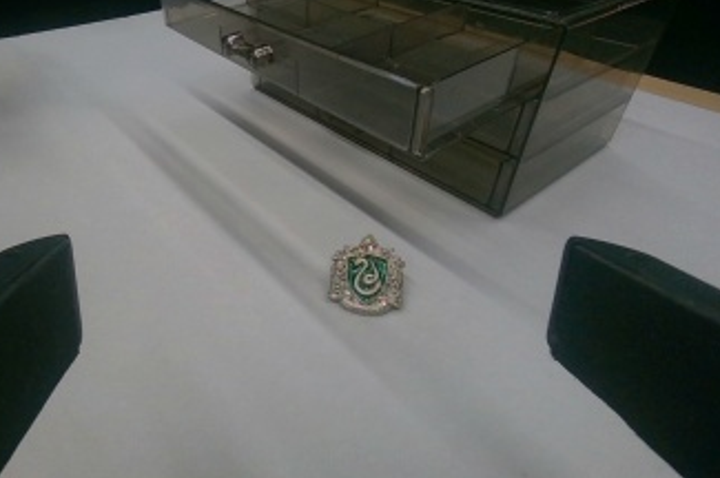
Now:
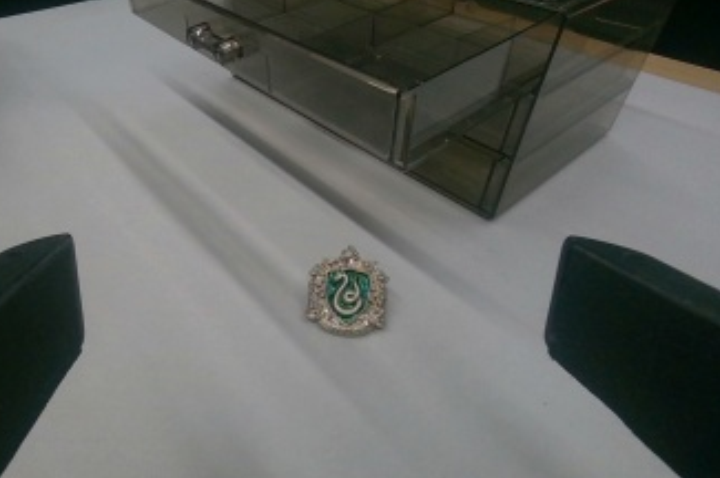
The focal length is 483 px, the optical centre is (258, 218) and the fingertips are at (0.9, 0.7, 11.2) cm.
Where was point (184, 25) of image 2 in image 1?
[218, 34]
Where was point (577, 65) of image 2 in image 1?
[577, 75]
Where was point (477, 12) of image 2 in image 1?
[483, 32]
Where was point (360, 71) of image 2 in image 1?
[383, 70]
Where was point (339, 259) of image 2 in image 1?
[359, 246]
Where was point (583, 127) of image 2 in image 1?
[584, 136]
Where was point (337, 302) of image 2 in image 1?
[358, 284]
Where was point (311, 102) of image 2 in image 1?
[334, 104]
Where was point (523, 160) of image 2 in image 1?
[529, 161]
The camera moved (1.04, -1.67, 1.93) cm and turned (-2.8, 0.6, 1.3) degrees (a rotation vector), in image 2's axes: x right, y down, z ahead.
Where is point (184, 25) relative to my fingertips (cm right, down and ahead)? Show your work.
Same point in image 1: (218, 34)
Lens distortion: small
Corrected for the turn = (218, 34) rotated by (2.8, -0.6, -1.3) degrees = (208, 7)
Shift in x = 208 − 184 = 24 px
Pixels from centre = 208 − 258 = -50 px
Depth = (focal length × move right − pixels from centre × move ahead) / shift = (483 × 1.04 − (-50) × 1.93) / 24 = (502.32 − (-96.5)) / 24 = 598.82 / 24 = 25.0 cm
Right of the camera = (x − centre x) × depth / focal length = (184 − 258) × 25.0 / 483 = -3.8 cm
Down from the camera = (y − centre y) × depth / focal length = (25 − 218) × 25.0 / 483 = -10.0 cm
Offset = (right, down, depth) − fingertips = (-3.8, -10.0, 25.0) − (0.9, 0.7, 11.2) = (-4.7, -10.7, 13.8) cm
Would closing now pinch that exact spot? no
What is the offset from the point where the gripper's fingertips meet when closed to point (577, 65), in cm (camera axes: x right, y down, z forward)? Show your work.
Same point in image 1: (577, 75)
Lens distortion: small
Corrected for the turn = (577, 75) rotated by (2.8, -0.6, -1.3) degrees = (571, 43)
Shift in y = 43 − 65 = -22 px
Pixels from centre = 43 − 218 = -175 px
Depth = (focal length × move down − pixels from centre × move ahead) / shift = (483 × (-1.67) − (-175) × 1.93) / (-22) = (-806.61 − (-337.75)) / (-22) = -468.86 / (-22) = 21.3 cm
Right of the camera ≈ 14.2 cm
Down from the camera ≈ -6.9 cm
Offset = (right, down, depth) − fingertips = (14.2, -6.9, 21.3) − (0.9, 0.7, 11.2) = (13.3, -7.6, 10.1) cm
Would closing now pinch that exact spot? no
